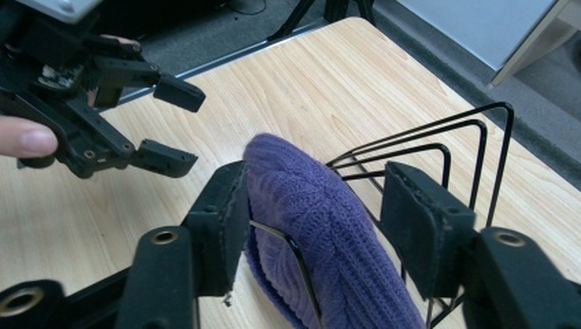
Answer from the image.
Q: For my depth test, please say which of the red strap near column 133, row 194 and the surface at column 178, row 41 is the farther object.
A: I don't see the red strap anywhere in the frame.
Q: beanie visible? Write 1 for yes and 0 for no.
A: 1
